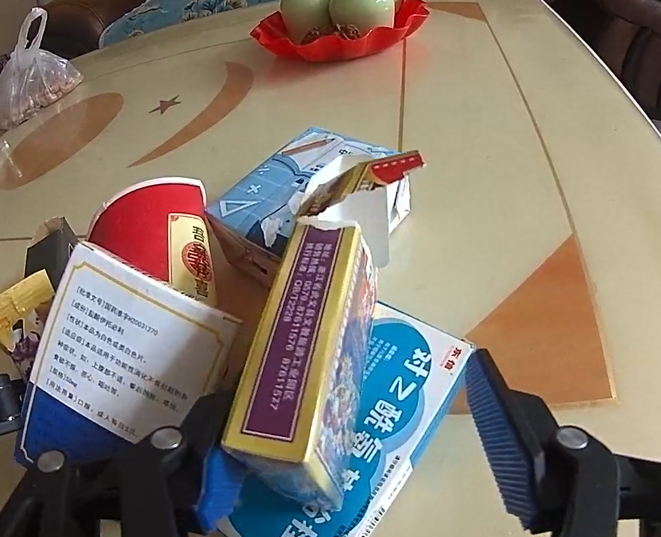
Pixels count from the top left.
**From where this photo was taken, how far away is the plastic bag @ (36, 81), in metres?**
0.500 m

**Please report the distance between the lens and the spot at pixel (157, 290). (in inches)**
4.6 in

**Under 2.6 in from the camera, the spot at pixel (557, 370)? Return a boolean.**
false

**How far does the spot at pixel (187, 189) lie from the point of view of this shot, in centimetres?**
18.5 cm

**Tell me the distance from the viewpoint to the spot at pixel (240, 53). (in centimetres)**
45.2 cm

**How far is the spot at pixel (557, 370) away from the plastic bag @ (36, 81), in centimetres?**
75.6 cm

